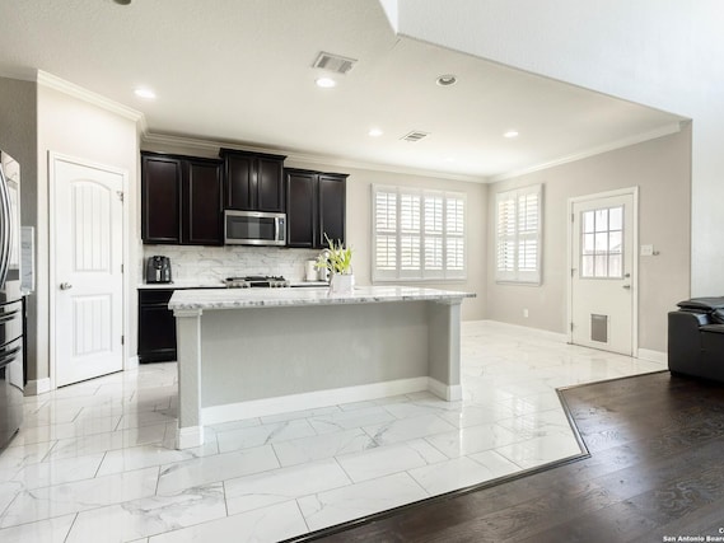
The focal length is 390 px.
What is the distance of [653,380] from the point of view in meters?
3.78

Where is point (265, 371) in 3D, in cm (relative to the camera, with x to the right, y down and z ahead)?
(-70, 73, 286)

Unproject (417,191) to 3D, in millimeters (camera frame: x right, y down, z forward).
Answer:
(922, -1316, 6418)

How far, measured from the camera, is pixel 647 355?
4585 mm

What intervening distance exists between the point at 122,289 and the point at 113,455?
88.3 inches

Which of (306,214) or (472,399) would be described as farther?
(306,214)

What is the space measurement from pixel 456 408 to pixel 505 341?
3.01 m

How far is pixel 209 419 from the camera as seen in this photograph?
8.90 feet

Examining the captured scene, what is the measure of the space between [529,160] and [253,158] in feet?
13.1

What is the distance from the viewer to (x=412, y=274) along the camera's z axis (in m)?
6.36

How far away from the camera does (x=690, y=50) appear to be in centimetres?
427

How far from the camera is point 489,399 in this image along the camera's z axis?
10.6 ft

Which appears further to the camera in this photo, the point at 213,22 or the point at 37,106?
the point at 37,106

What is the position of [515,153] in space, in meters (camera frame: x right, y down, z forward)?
(2.16, -1.66, 5.46)

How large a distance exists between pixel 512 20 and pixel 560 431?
3146mm

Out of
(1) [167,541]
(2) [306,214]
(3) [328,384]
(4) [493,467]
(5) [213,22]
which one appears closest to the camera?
(1) [167,541]

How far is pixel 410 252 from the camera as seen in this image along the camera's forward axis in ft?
20.8

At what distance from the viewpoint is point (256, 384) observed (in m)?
2.84

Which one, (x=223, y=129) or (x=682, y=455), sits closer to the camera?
(x=682, y=455)

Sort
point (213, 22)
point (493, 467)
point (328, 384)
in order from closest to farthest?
point (493, 467) → point (213, 22) → point (328, 384)

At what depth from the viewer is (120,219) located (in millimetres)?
4033

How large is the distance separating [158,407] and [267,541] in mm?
1919

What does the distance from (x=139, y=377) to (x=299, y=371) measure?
1.99m
